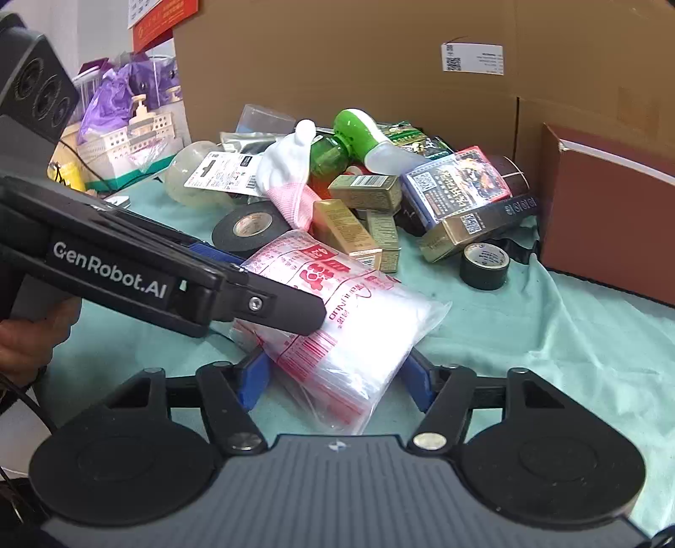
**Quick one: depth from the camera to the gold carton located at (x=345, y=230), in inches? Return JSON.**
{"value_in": 8.8}

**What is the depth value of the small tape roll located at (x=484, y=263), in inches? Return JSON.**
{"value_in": 8.5}

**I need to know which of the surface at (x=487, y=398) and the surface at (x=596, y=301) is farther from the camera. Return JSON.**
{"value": "surface at (x=596, y=301)"}

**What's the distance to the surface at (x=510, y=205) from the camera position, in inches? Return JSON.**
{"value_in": 9.9}

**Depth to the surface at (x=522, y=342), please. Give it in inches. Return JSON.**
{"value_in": 6.7}

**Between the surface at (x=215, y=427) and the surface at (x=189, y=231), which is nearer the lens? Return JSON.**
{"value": "surface at (x=215, y=427)"}

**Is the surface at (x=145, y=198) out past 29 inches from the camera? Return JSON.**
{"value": false}

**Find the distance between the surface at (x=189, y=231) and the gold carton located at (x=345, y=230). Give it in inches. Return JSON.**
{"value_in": 7.5}

